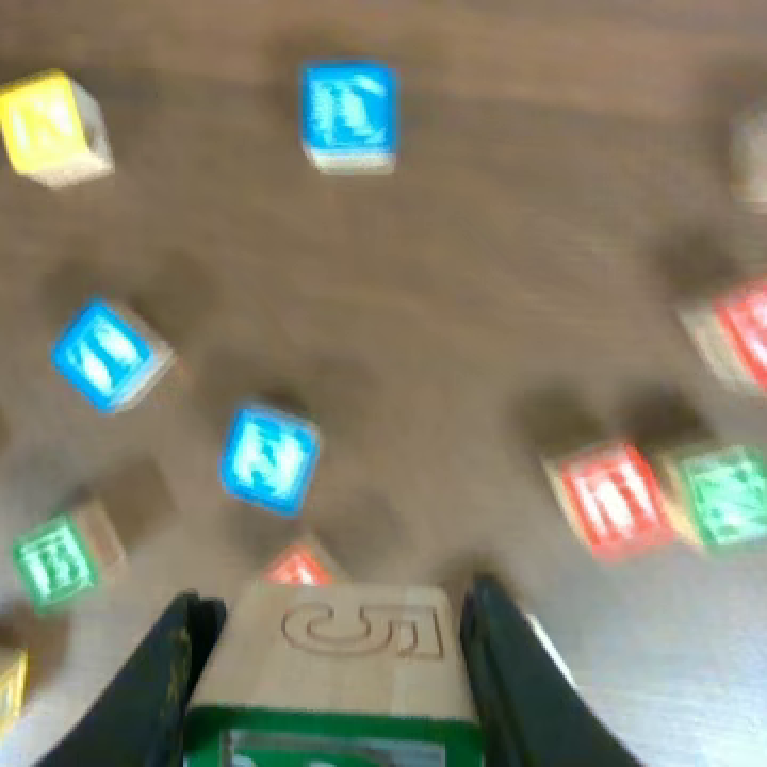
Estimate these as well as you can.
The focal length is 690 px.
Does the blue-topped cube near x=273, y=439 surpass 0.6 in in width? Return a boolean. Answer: True
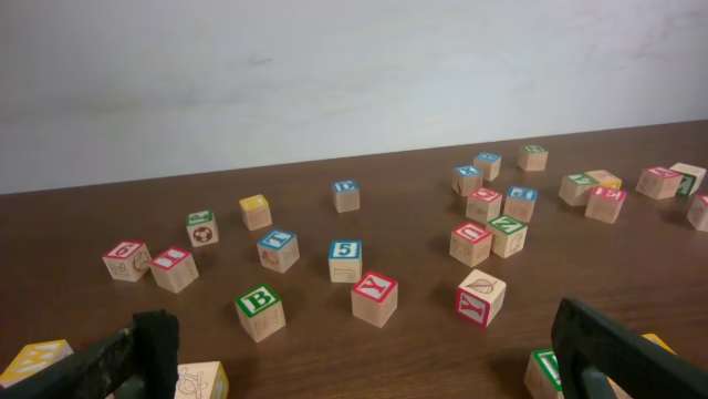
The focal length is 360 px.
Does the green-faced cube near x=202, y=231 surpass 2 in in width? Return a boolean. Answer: False
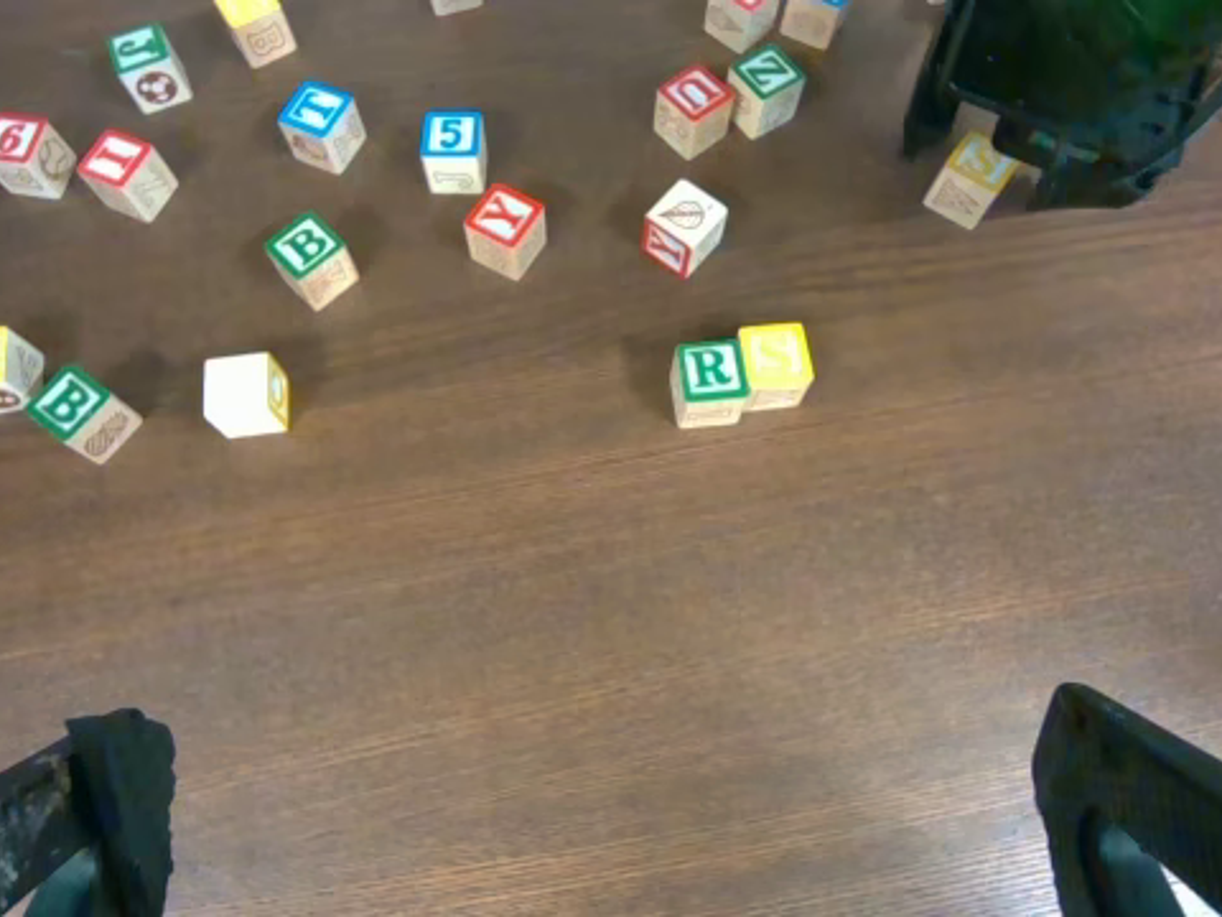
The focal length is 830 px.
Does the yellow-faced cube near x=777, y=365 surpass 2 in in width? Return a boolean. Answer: False
